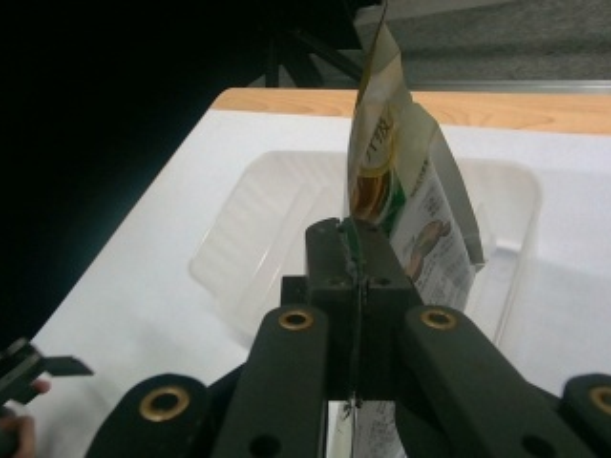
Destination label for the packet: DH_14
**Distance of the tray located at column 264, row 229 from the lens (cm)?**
The tray located at column 264, row 229 sits about 37.8 cm away.

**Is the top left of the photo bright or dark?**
Very dark

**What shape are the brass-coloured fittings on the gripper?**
They are round rings with a hole in the middle.

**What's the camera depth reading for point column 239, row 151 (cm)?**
It's 55.3 cm away.

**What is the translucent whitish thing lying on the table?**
A plastic tray

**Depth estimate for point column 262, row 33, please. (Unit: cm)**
It's roughly 143.2 cm from the lens.

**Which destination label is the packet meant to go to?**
DH_14

